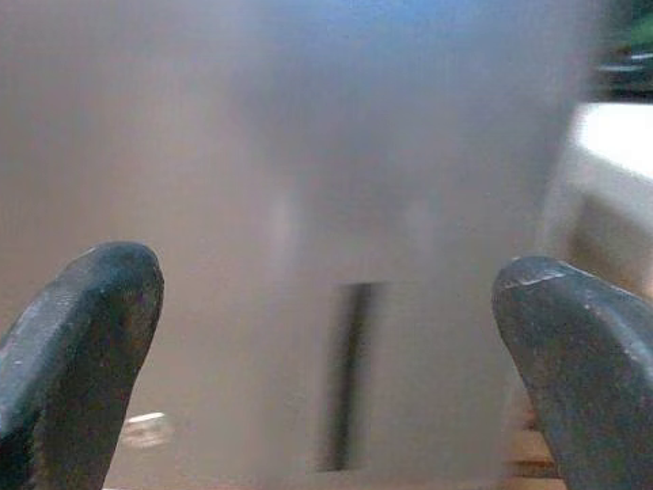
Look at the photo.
1. How far off is pixel 72,344 from whoever took this picture?
1) 0.064 m
2) 0.045 m
1
2. Can you tell how far pixel 125,363 is from the camera?
1) 0.116 m
2) 0.080 m
2
3. Is the gap between the camera and pixel 60,303 smaller than 0.04 m?
1) No
2) Yes
1
4. Say the depth of pixel 593,288.
1) 0.058 m
2) 0.114 m
3) 0.160 m
4) 0.082 m
4
5. distance camera pixel 598,322
1) 0.035 m
2) 0.075 m
3) 0.017 m
4) 0.008 m
2
6. Depth of pixel 584,307 from the viewer?
1) 0.331 m
2) 0.079 m
3) 0.162 m
2
7. Find the depth of pixel 49,356.
1) 0.143 m
2) 0.040 m
3) 0.094 m
4) 0.061 m
4
